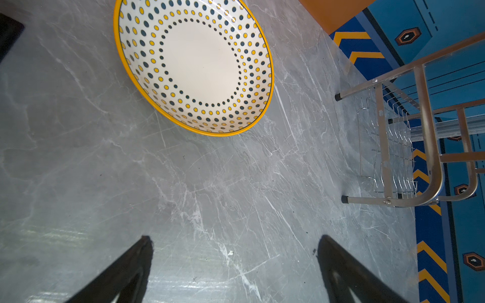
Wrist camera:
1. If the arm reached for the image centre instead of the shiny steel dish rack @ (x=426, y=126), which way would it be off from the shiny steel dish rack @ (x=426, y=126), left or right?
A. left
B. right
A. left
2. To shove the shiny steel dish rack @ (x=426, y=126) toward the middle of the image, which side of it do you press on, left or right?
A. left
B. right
B. right
